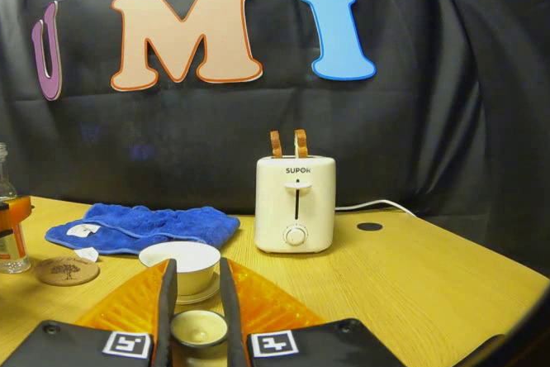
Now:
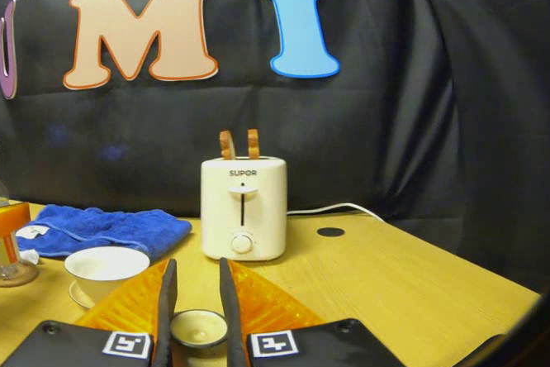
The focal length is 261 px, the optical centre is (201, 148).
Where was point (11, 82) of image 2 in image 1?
[55, 83]
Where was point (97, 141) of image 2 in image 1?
[145, 141]
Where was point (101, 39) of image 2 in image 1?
[148, 42]
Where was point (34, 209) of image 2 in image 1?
[77, 208]
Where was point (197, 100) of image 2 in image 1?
[244, 101]
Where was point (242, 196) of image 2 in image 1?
[297, 191]
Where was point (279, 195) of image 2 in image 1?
[329, 191]
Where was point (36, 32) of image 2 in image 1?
[79, 34]
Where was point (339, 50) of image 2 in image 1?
[374, 53]
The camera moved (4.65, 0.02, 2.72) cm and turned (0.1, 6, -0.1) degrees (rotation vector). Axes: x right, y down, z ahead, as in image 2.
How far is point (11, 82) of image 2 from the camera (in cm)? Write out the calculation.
Same point in image 1: (55, 83)
Lens distortion: too large to triangulate
Depth by eye: about 55.3 cm
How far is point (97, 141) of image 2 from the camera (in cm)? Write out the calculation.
Same point in image 1: (145, 141)
Lens distortion: too large to triangulate
Depth by eye: about 61.5 cm
